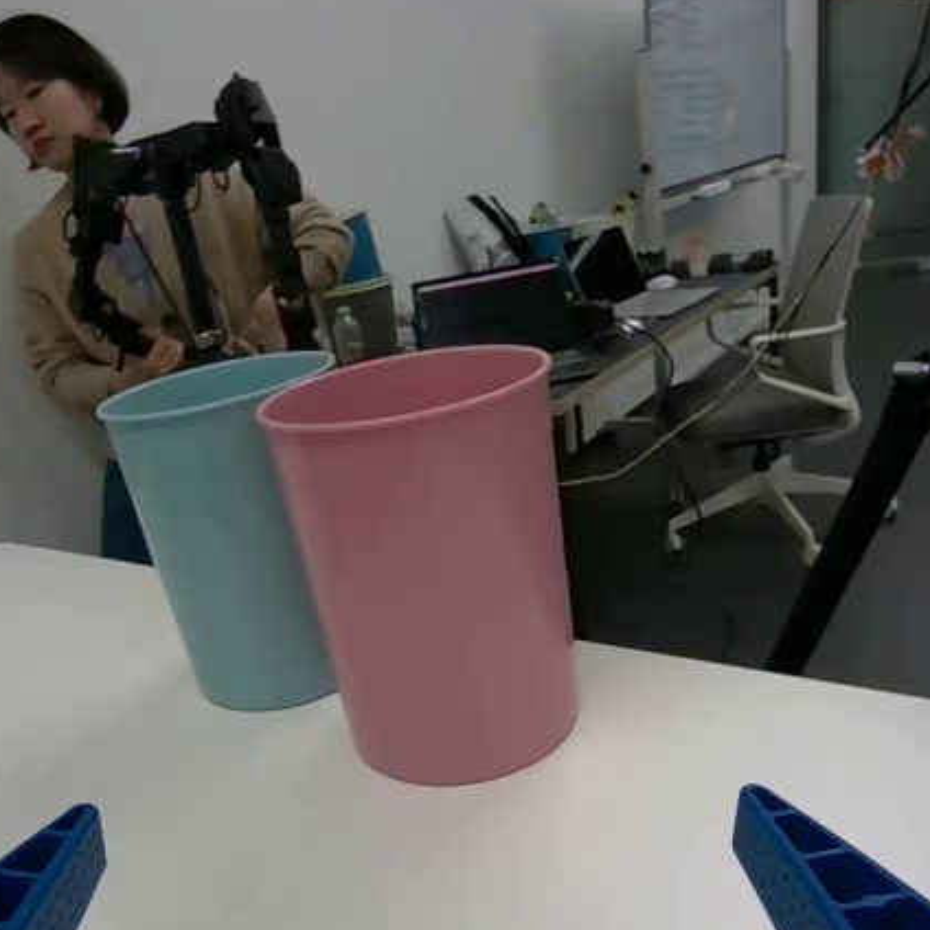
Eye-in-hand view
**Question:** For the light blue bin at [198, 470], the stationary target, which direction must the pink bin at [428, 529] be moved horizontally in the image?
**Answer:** left

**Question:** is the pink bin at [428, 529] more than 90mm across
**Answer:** Yep

